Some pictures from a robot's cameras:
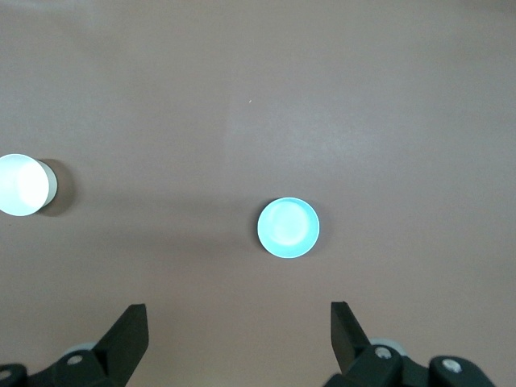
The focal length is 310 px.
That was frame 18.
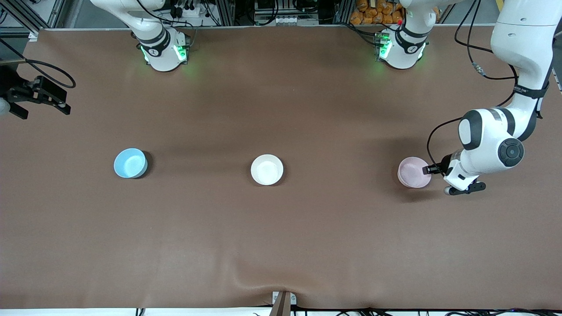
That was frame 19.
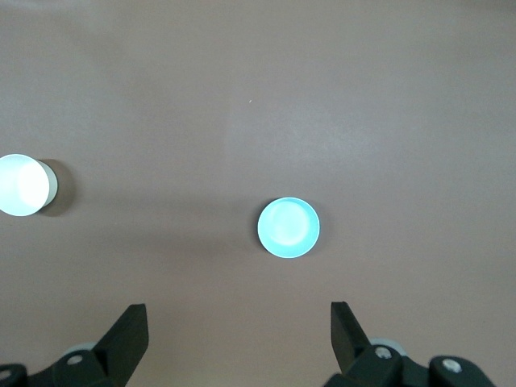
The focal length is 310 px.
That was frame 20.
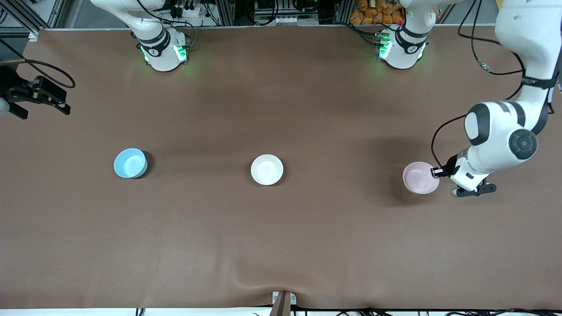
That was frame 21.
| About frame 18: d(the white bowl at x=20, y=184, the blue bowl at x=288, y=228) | 21 inches |
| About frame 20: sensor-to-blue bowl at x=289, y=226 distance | 25 inches |
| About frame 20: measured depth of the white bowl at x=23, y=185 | 24 inches |
